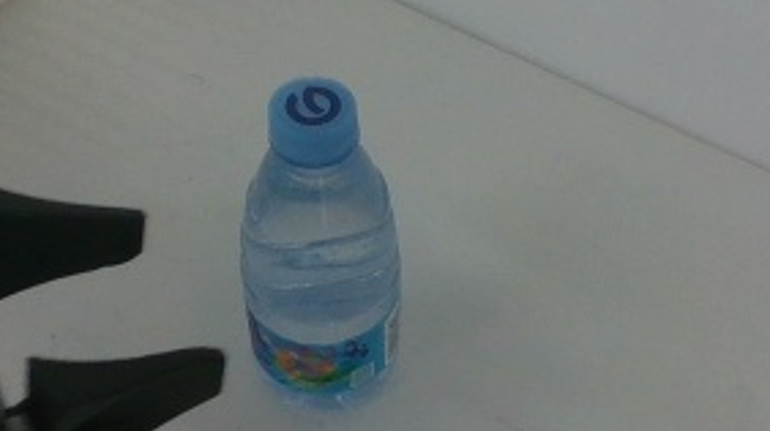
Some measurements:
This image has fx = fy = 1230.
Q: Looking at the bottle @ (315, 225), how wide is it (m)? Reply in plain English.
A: The estimated width of the bottle @ (315, 225) is 0.06 m.
